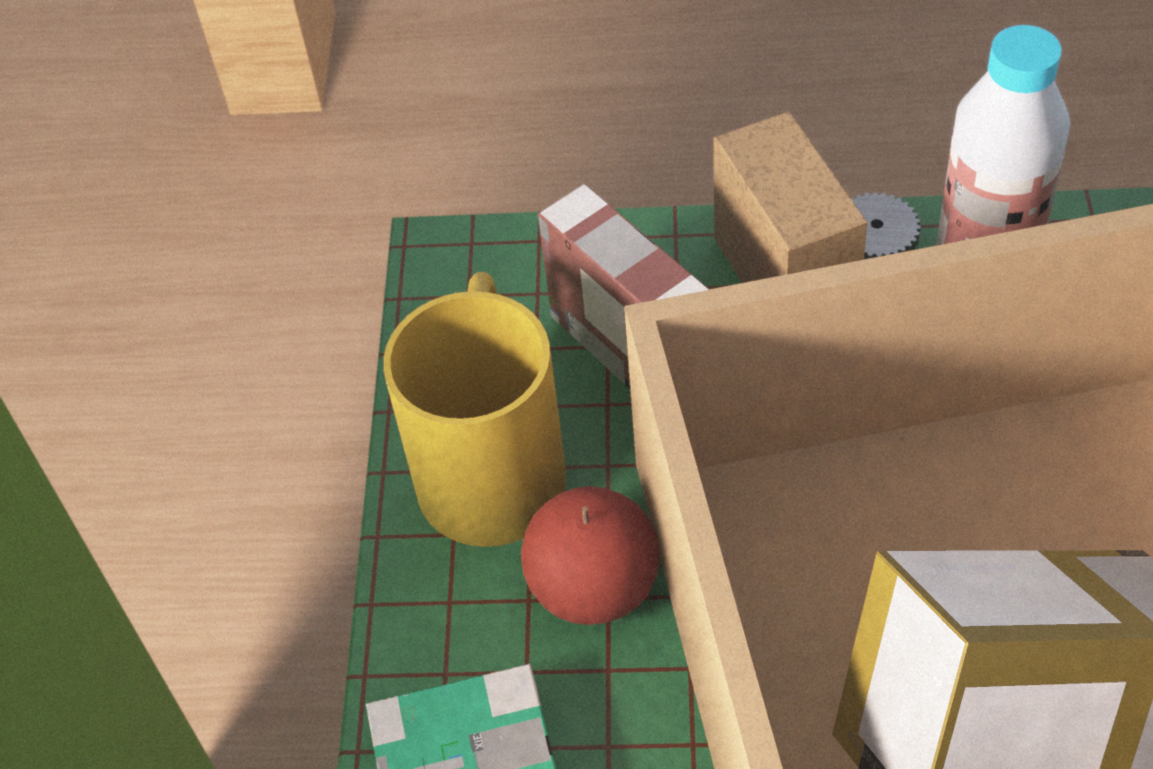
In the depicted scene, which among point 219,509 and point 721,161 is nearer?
point 721,161

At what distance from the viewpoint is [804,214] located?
795 mm

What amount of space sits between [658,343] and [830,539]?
0.141 m

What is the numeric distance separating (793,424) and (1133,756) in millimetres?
235

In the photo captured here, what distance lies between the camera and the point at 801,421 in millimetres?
787

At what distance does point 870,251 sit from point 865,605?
0.288 metres

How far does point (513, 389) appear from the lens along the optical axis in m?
0.801

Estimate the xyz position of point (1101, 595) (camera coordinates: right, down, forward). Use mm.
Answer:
(189, 76, 613)

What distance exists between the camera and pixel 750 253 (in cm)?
83.9

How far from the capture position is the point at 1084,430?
0.800m

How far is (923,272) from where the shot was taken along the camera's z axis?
2.349 feet

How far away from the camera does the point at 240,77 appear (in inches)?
78.23

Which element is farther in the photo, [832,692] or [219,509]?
[219,509]

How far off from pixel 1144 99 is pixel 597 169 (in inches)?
24.87

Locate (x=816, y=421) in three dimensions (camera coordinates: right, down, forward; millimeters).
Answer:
(111, 17, 790)

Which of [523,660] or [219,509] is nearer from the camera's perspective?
[523,660]

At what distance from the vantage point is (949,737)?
576 millimetres
